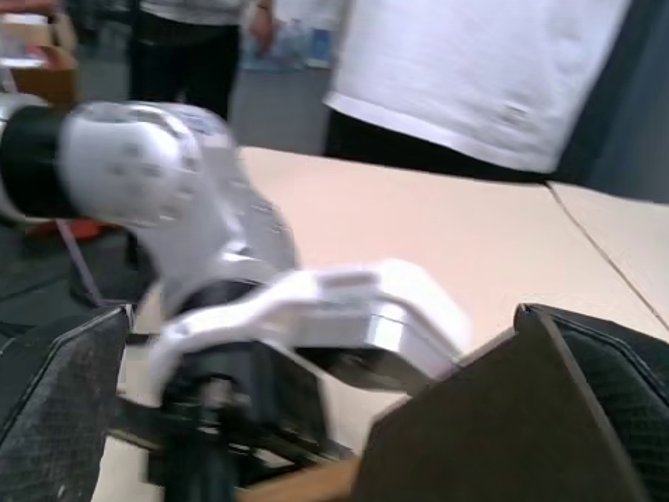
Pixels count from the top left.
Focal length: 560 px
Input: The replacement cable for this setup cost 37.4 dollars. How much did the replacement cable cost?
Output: 37.4 dollars
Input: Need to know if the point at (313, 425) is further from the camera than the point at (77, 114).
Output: No
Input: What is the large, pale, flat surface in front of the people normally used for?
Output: It's a table, normally used for putting things on or working at.
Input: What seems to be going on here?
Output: A robot seems to be handling a dark, flat-sided object over a table while people stand nearby.
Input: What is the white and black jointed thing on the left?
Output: A robot arm
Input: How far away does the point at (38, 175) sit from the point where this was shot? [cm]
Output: 26.8
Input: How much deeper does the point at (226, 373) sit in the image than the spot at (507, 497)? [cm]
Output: 9.5
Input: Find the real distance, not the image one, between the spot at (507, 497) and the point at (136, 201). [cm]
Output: 21.6
